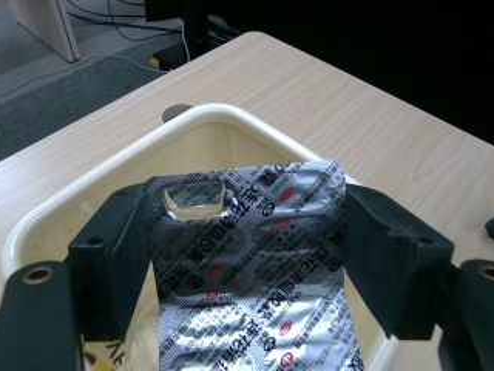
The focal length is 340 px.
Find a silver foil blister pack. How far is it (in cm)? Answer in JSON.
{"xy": [246, 223], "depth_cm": 9.6}
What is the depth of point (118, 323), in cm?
7.2
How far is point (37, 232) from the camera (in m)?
0.157
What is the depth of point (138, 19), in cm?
184.0
